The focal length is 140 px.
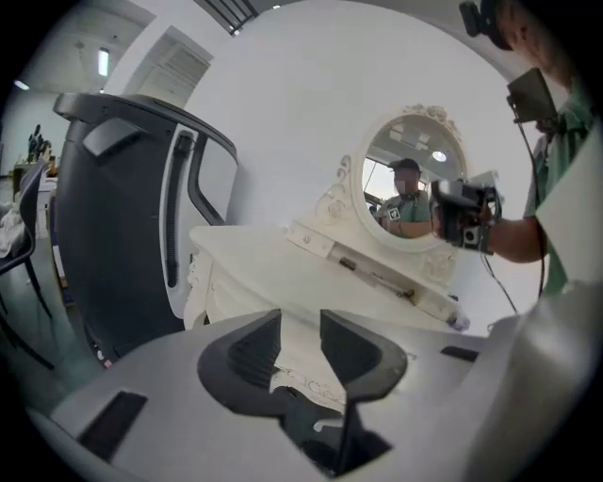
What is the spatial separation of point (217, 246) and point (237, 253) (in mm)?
51

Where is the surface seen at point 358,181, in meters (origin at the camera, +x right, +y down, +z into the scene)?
(0.237, -0.247, 0.533)

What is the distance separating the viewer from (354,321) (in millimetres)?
77

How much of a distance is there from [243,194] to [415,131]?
36.35 inches

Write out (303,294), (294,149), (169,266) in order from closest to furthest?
(303,294)
(169,266)
(294,149)

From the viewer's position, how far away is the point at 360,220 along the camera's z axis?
55.1 centimetres

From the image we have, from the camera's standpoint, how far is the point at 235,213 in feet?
2.585

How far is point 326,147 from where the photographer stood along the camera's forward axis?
1.864 ft

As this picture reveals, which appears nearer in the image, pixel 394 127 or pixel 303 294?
pixel 303 294

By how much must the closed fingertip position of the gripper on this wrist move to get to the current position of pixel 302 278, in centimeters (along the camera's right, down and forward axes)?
(-0.2, 3.5, 22.5)

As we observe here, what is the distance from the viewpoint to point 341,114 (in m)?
0.520

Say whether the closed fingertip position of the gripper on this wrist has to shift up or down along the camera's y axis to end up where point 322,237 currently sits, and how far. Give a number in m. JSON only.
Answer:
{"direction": "up", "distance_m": 0.067}

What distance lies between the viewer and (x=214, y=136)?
0.378m

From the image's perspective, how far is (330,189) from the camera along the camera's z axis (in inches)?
22.77

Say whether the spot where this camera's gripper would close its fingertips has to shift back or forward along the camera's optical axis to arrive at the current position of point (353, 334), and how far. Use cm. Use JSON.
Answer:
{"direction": "back", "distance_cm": 4.5}

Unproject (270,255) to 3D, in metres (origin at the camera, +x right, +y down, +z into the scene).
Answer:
(-0.080, 0.038, 0.378)

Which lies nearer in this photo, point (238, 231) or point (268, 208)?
point (238, 231)

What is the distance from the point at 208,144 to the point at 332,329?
0.572m

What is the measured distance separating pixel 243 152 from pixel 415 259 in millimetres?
1041

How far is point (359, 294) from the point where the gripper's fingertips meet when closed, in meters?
0.312

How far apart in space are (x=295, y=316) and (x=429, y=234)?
61.0cm

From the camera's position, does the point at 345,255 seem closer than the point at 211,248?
No

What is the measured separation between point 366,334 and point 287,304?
0.598ft

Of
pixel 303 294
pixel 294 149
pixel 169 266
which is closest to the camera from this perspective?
pixel 303 294

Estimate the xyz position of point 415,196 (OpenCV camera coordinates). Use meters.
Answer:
(0.486, -0.191, 0.488)

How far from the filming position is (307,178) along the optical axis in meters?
0.616

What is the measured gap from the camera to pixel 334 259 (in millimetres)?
551
